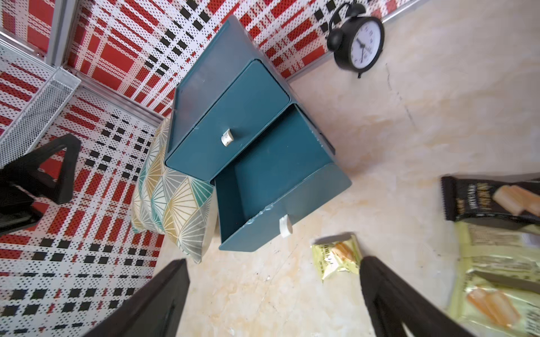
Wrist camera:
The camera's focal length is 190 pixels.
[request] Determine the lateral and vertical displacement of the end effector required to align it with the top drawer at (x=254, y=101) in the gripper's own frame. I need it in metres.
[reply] 0.024 metres left; 0.048 metres up
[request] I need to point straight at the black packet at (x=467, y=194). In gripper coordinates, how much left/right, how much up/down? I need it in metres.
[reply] 0.221 metres right; 0.035 metres down
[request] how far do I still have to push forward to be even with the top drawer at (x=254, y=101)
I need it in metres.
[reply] 0.191 metres
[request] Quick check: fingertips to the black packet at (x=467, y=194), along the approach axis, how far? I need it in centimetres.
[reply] 11.7 centimetres
